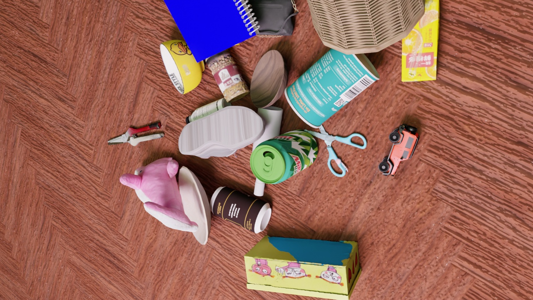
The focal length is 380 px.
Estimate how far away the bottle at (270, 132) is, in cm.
82.3
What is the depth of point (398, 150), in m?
0.679
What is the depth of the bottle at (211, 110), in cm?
87.2
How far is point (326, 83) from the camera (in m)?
0.658
